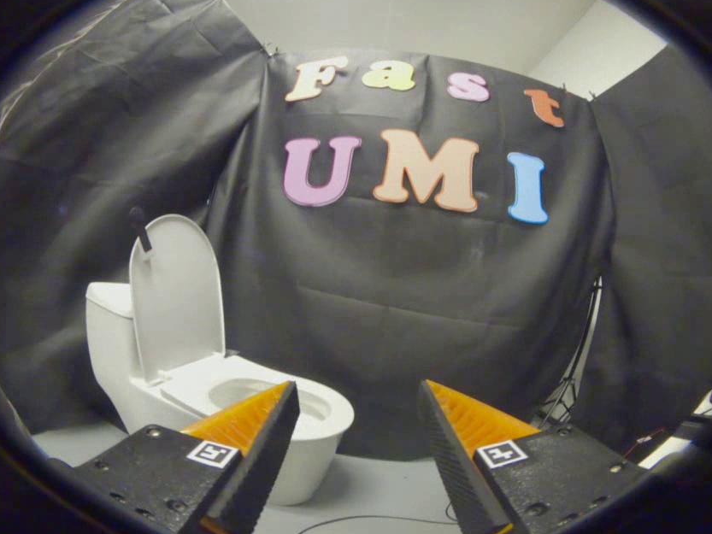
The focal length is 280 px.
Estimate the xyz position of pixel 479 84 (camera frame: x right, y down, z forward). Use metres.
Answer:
(0.503, -0.872, 0.801)

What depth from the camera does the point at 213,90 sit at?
0.749m

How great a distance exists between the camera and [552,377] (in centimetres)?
71.9

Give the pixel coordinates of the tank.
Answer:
(109, 332)

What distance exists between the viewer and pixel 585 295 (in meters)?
0.712

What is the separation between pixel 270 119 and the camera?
33.79 inches

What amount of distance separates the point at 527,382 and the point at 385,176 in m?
0.929

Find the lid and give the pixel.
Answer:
[173,294]

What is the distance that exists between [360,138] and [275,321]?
2.385ft

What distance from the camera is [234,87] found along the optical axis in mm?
824

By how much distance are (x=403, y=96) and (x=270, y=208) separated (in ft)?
2.225

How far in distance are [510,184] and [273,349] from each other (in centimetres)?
97.8

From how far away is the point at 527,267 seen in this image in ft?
2.396

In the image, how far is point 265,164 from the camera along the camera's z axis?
0.835 m

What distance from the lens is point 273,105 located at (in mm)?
868

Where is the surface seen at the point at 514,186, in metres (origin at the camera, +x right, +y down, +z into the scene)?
(0.525, -0.305, 0.766)
